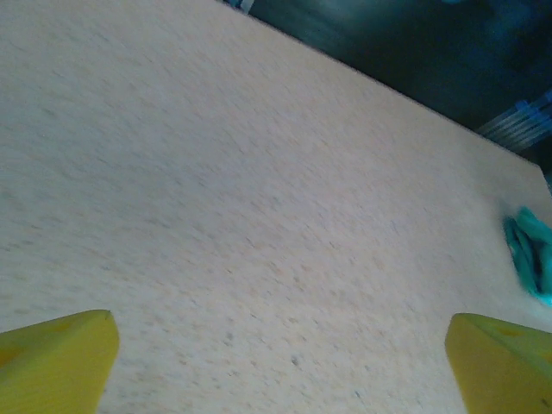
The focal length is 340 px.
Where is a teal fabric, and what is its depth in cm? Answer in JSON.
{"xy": [528, 235], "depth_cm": 54.0}
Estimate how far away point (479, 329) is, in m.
0.079
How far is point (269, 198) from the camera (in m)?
0.346
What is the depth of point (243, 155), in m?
0.352
